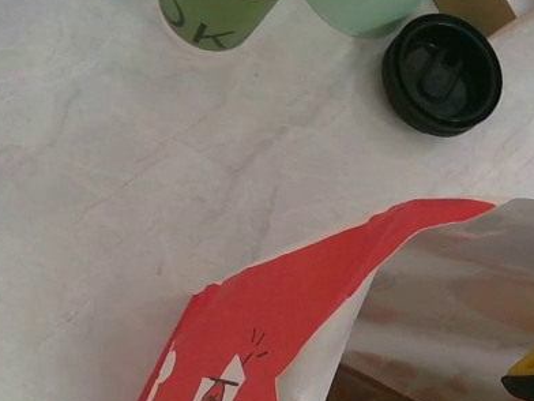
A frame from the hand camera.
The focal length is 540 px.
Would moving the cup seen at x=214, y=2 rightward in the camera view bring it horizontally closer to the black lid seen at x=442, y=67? yes
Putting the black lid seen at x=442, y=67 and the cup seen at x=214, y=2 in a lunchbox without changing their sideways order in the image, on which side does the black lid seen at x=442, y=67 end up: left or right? right
